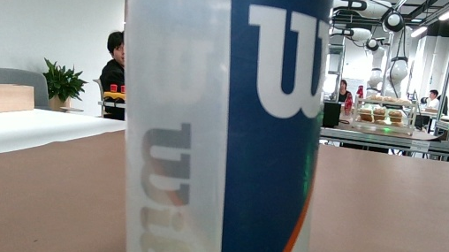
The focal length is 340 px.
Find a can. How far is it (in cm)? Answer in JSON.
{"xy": [228, 18], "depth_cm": 8.1}
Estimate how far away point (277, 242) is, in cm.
9.7
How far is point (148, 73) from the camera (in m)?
0.089
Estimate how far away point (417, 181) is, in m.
0.765
